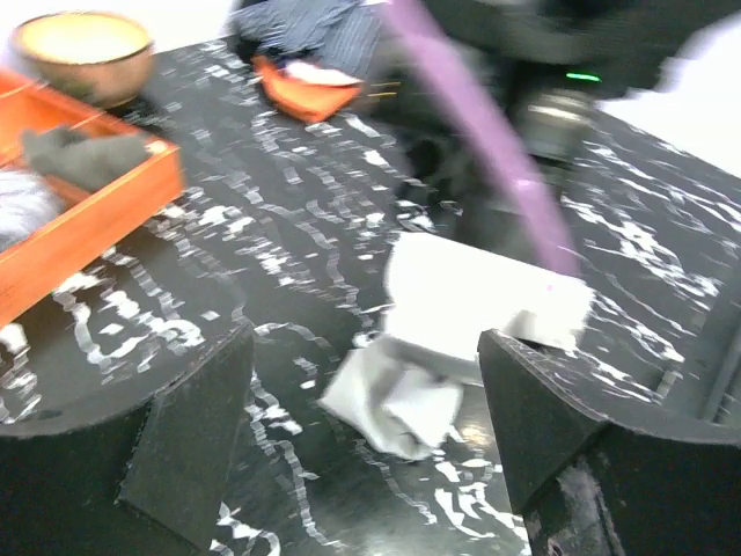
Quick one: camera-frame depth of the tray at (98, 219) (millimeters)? Maybe 351 mm.
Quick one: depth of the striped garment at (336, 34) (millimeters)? Maybe 570 mm.
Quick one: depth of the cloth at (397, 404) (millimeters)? Maybe 300 mm.
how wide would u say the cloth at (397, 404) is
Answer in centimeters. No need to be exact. Looks like 6 cm.
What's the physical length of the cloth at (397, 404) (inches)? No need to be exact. I'd say 3 in.
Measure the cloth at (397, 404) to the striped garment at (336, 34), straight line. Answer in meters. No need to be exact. It's about 0.48 m.
